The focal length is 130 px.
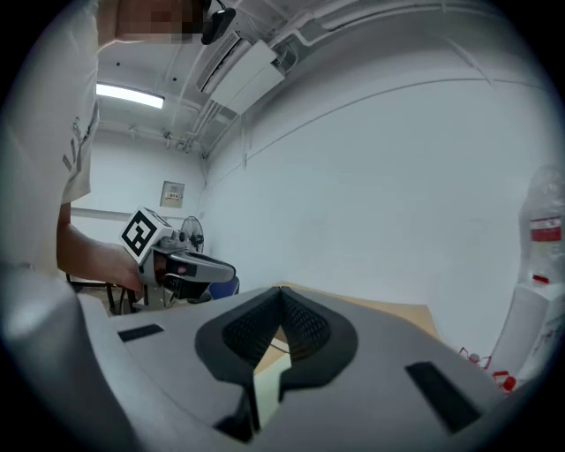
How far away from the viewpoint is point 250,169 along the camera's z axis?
1.573 metres

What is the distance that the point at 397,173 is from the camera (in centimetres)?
59.3

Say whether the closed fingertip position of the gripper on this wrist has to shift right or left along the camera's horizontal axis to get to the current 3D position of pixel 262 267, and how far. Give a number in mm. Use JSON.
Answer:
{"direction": "left", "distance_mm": 199}

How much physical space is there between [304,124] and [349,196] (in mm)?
834

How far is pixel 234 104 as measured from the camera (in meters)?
1.372

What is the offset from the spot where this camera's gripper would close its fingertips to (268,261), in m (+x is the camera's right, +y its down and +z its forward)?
(-0.130, 0.308, 1.108)

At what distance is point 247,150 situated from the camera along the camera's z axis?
169.4 cm

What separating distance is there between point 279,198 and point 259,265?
0.686 meters

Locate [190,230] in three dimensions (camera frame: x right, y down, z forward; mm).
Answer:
(-1567, 130, 1977)

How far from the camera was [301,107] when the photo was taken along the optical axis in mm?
1110

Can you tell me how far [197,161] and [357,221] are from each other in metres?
3.427

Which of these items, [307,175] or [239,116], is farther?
[239,116]

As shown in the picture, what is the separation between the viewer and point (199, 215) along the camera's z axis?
8.850 ft

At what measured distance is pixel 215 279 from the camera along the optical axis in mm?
196

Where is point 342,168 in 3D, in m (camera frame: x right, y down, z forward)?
(0.396, -0.373, 0.826)

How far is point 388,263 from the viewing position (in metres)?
0.598

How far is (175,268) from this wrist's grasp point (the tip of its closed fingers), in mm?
176

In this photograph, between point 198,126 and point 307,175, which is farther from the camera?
point 198,126

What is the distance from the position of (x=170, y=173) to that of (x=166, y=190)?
38.1 cm

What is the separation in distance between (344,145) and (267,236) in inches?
38.88

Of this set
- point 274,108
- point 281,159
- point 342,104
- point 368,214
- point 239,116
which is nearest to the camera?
point 368,214

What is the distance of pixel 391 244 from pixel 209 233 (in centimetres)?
262.6

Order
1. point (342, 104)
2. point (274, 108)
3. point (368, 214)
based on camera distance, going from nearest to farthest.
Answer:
point (368, 214), point (342, 104), point (274, 108)

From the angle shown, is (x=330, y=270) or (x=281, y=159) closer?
(x=330, y=270)

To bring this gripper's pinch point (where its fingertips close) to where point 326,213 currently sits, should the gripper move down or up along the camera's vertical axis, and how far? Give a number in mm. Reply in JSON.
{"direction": "up", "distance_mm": 121}

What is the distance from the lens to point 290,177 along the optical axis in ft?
3.709

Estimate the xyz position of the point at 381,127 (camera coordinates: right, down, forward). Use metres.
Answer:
(0.638, -0.622, 0.638)
